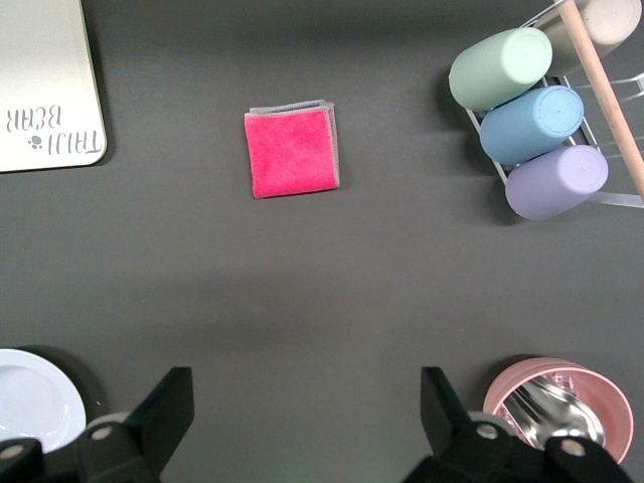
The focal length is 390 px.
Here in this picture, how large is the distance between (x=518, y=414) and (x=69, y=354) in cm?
70.6

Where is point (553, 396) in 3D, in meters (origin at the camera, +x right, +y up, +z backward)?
(0.333, -0.224, -0.561)

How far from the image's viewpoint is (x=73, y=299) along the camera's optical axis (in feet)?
1.994

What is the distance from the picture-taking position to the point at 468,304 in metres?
0.592

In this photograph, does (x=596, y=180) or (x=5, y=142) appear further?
(x=5, y=142)

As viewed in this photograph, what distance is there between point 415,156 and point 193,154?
318 millimetres

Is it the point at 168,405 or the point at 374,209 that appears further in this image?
the point at 374,209

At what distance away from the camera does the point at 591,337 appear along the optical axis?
23.48 inches

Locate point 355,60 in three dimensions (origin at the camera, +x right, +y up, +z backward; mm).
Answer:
(42, 250, -532)

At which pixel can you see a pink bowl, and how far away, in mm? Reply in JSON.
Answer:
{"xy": [612, 411], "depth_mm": 551}

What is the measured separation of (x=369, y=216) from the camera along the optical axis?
0.571 metres

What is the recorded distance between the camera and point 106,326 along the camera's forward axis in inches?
24.22

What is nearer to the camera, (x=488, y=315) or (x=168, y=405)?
(x=168, y=405)

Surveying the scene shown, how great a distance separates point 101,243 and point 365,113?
1.443 ft

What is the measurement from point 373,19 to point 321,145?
182 millimetres

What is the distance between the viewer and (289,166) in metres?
0.542

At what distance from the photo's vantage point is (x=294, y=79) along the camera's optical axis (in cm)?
53.8

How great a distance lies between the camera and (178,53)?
1.759 feet
